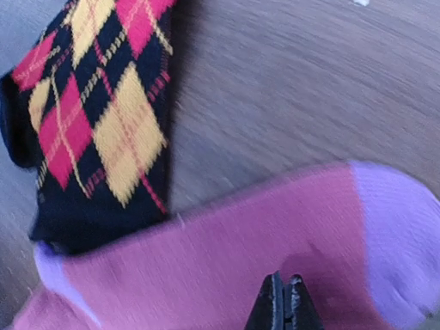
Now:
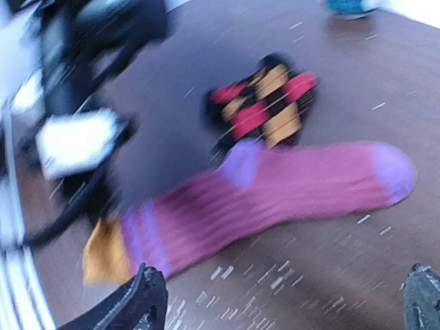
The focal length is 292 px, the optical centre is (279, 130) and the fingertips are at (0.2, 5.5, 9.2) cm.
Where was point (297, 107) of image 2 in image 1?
[142, 82]
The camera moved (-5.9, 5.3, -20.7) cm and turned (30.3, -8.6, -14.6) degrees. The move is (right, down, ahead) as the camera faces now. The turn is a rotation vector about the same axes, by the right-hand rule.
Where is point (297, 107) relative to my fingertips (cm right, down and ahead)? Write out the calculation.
In image 1: (142, 82)
Lens distortion: large, but it has little effect on this depth
With the camera's turn undone = (142, 82) rotated by (-30.3, 8.6, 14.6) degrees = (186, 211)
Shift in x = 186 - 297 = -111 px
Pixels from centre = 186 - 279 = -93 px
Depth = (focal length * move right - pixels from centre * move ahead) / shift = (292 * (-5.9) - (-93) * (-20.7)) / (-111) = (-1722.8 - 1925.1) / (-111) = -3647.9 / (-111) = 32.9 cm
Right of the camera = (x - centre x) * depth / focal length = (297 - 279) * 32.9 / 292 = 2.0 cm
Down from the camera = (y - centre y) * depth / focal length = (107 - 130) * 32.9 / 292 = -2.6 cm
From the fingertips = (right, down, depth) - fingertips = (2.0, -2.6, 32.9) - (0.2, 5.5, 9.2) = (1.8, -8.1, 23.7) cm
Between the fingers? no
